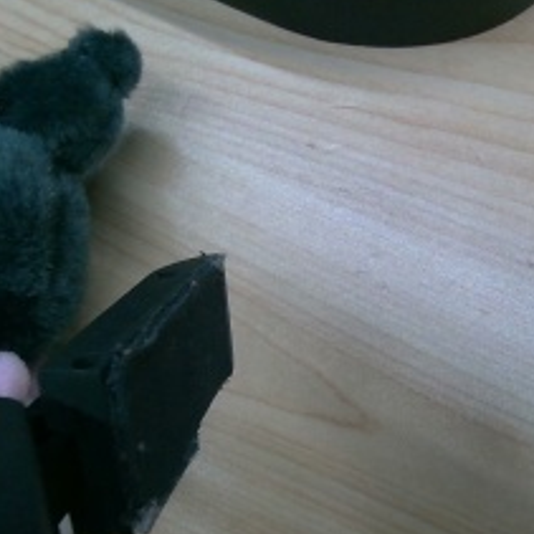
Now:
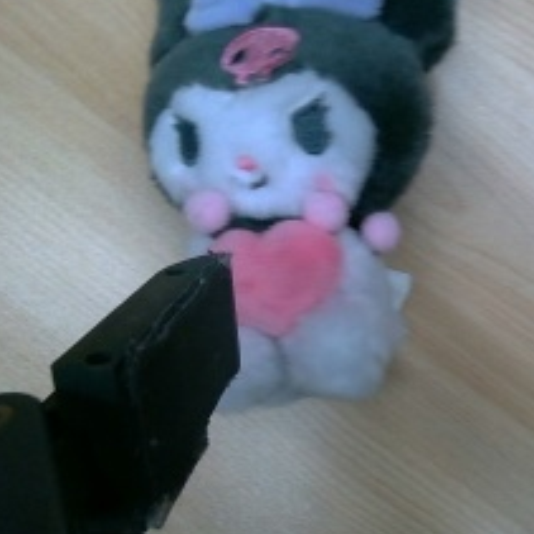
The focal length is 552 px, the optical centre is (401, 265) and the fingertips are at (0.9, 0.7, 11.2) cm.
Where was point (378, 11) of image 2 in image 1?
out of view
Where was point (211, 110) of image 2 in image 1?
out of view
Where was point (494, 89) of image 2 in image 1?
[215, 191]
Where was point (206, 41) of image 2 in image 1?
out of view
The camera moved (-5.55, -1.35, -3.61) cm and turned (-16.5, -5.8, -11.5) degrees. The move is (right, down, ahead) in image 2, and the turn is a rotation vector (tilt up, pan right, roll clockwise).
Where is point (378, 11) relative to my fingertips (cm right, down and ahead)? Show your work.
In image 1: out of view, so can't triangulate
Estimated depth ≈ 13.5 cm
Right of the camera = (x - centre x) * depth / focal length = (378 - 401) * 13.5 / 552 = -0.6 cm
Down from the camera = (y - centre y) * depth / focal length = (11 - 265) * 13.5 / 552 = -6.2 cm
From the fingertips = (right, down, depth) - fingertips = (-0.6, -6.2, 13.5) - (0.9, 0.7, 11.2) = (-1.5, -6.9, 2.3) cm
Between the fingers? no
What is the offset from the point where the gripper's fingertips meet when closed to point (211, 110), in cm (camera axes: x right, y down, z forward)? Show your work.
In image 1: out of view, so can't triangulate
Estimated depth ≈ 12.4 cm
Right of the camera = (x - centre x) * depth / focal length = (211 - 401) * 12.4 / 552 = -4.3 cm
Down from the camera = (y - centre y) * depth / focal length = (110 - 265) * 12.4 / 552 = -3.5 cm
From the fingertips = (right, down, depth) - fingertips = (-4.3, -3.5, 12.4) - (0.9, 0.7, 11.2) = (-5.2, -4.2, 1.2) cm
Between the fingers? no
